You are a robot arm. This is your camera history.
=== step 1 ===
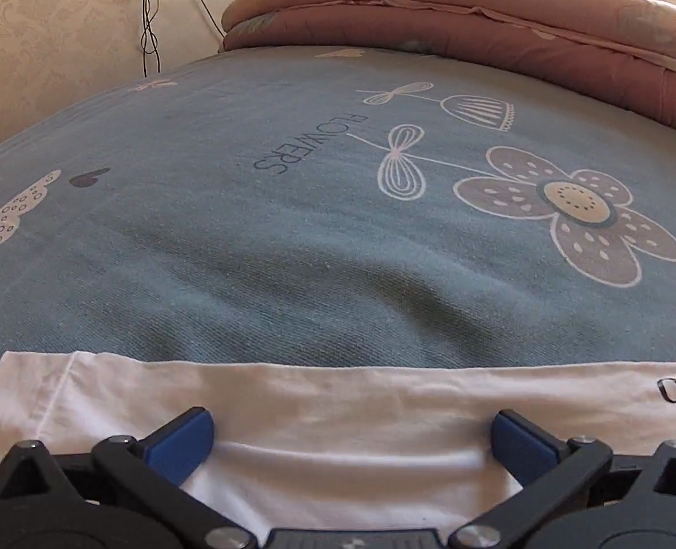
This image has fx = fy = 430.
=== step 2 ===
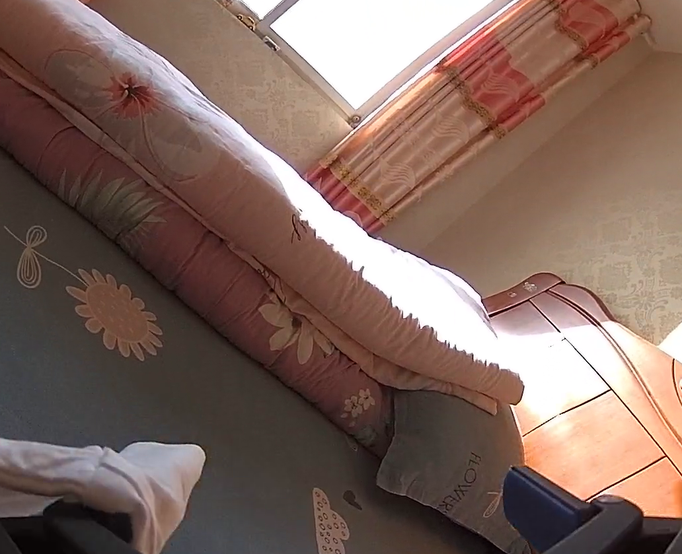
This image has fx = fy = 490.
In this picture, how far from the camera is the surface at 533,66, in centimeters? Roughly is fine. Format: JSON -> {"answer_cm": 211}
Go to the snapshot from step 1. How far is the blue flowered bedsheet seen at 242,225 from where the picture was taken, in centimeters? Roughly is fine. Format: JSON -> {"answer_cm": 24}
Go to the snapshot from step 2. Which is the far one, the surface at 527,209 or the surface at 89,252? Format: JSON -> {"answer": "surface at 527,209"}
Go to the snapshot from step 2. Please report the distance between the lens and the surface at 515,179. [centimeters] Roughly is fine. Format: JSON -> {"answer_cm": 232}
